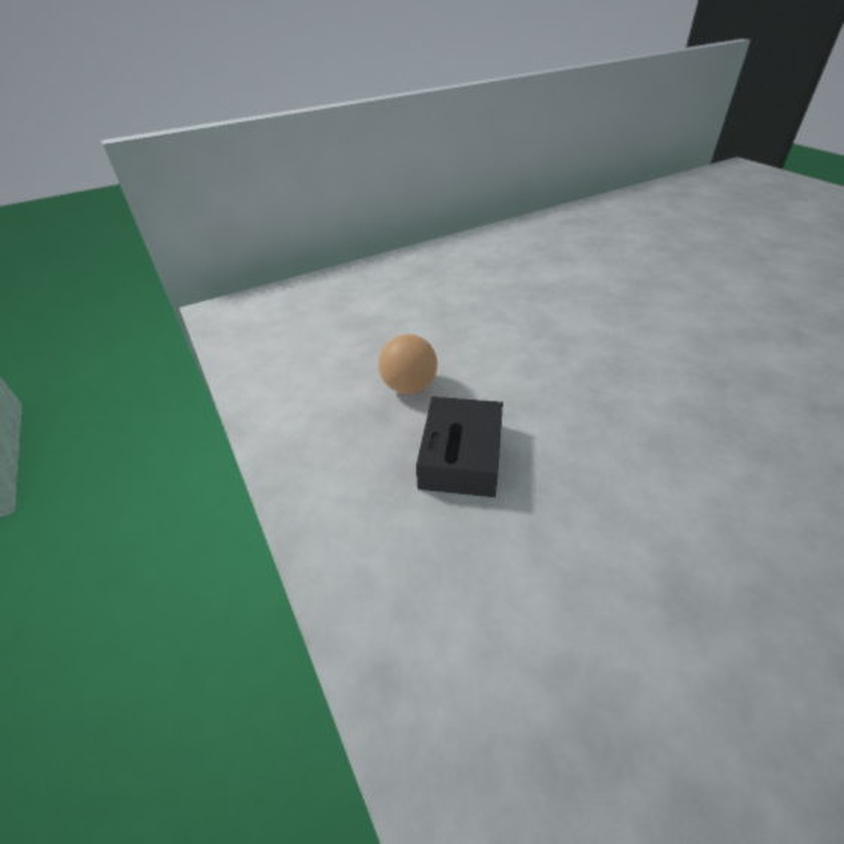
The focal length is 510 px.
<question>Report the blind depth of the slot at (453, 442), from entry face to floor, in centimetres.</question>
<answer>2.2</answer>
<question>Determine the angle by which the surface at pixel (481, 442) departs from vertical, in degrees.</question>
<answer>90</answer>
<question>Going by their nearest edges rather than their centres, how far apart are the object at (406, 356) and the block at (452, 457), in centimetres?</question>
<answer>2.8</answer>
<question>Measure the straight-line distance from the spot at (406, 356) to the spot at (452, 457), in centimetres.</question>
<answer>11.6</answer>
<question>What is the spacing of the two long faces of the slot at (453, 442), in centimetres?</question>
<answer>1.2</answer>
